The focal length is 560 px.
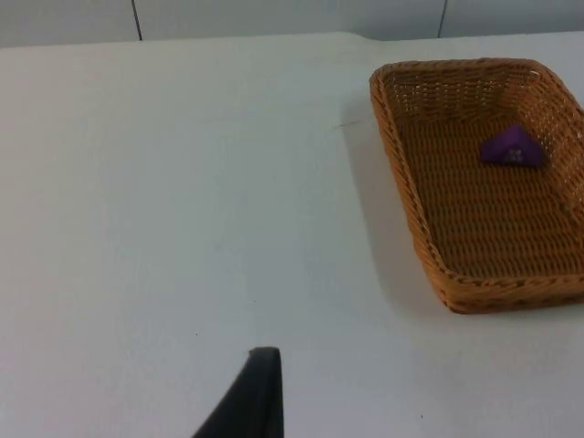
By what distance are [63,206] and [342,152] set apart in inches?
11.39

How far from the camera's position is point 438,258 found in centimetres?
43.2

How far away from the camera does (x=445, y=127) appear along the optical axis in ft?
2.04

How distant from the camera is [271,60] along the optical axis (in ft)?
2.38

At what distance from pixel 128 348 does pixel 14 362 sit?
3.39 inches

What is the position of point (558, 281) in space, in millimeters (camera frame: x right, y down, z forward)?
(199, 40, 427)

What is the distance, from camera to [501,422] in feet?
1.36

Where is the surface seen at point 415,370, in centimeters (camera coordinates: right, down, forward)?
(9.4, 11.1, 43.8)

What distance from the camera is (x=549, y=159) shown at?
1.875ft

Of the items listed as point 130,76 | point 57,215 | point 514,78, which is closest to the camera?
point 57,215

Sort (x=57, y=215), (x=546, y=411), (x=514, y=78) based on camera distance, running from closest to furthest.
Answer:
1. (x=546, y=411)
2. (x=57, y=215)
3. (x=514, y=78)

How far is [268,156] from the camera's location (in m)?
0.60

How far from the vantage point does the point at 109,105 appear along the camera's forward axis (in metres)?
0.66

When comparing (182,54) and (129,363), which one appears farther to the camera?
(182,54)

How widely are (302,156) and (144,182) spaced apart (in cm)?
16.7

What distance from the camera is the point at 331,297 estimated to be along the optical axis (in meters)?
0.48

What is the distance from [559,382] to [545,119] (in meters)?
0.28

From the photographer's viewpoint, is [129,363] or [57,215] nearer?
[129,363]

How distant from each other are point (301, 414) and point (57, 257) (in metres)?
0.26

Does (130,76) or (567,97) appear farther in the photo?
(130,76)

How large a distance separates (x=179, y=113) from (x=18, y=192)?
19.2 centimetres

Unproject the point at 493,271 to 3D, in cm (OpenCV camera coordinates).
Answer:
(17.2, 3.7, 48.9)

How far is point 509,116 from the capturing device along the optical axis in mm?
629
